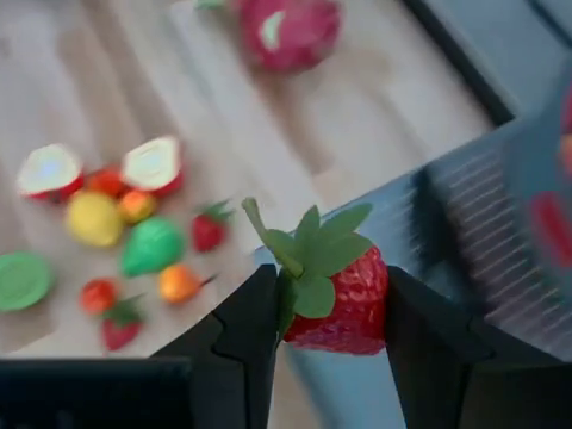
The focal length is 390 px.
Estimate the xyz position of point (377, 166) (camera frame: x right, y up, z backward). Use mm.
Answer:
(97, 51, -408)

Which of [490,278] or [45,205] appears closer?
[490,278]

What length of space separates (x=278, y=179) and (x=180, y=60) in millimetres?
179

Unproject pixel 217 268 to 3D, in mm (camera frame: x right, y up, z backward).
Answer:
(-63, -50, -359)

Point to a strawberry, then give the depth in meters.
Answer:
[336,296], 0.092 meters

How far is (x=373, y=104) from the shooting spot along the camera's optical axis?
43.4 cm

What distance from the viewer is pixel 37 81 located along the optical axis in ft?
1.338

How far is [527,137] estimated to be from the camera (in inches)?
6.81

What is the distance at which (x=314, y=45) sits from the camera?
366 millimetres

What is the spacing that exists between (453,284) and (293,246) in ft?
0.491

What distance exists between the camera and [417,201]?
0.785ft

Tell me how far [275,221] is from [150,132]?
0.520ft

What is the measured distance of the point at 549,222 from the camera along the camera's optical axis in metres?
0.162

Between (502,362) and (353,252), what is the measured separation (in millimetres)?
45

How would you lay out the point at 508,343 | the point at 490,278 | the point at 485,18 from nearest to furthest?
the point at 508,343 < the point at 490,278 < the point at 485,18

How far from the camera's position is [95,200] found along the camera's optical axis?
13.10 inches

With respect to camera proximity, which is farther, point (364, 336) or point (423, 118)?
point (423, 118)

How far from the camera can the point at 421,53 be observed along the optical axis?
465 mm
